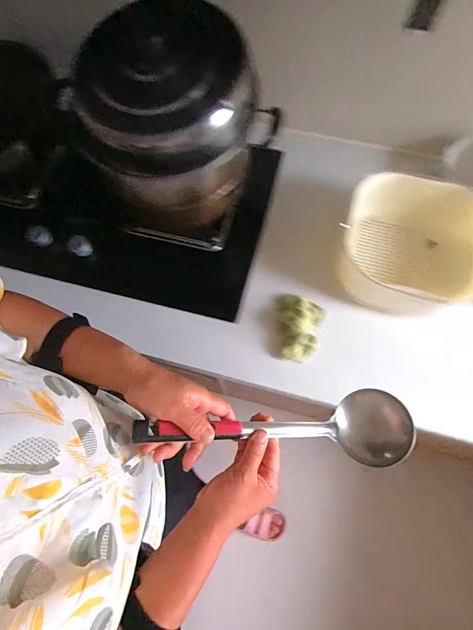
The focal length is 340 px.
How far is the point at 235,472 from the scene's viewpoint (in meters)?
0.37

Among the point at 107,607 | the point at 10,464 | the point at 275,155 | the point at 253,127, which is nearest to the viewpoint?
the point at 10,464

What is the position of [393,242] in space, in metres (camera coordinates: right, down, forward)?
(0.352, -0.163, 0.754)

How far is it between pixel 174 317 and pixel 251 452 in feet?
1.19

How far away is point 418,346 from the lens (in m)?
0.65

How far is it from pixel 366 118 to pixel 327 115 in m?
0.11

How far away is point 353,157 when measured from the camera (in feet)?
2.90

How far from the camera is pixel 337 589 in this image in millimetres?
1384

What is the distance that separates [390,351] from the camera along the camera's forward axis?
0.67 meters

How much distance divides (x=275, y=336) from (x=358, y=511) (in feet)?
4.36

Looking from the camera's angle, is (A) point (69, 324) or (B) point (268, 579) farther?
(B) point (268, 579)

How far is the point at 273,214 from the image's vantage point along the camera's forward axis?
30.18 inches

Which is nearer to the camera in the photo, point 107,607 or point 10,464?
point 10,464

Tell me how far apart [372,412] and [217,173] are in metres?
0.43

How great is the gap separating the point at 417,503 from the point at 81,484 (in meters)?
1.67

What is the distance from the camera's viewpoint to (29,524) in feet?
0.71

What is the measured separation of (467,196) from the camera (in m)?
0.64

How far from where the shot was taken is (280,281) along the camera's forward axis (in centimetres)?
71.8

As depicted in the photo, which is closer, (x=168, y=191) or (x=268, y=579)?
(x=168, y=191)

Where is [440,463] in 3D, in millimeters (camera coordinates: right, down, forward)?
(892, 647, 1467)

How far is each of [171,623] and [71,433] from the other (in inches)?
9.71

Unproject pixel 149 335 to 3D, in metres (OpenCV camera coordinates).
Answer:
(-0.179, 0.043, 0.694)

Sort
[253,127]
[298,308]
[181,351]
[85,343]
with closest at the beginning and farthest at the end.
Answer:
[85,343]
[253,127]
[298,308]
[181,351]
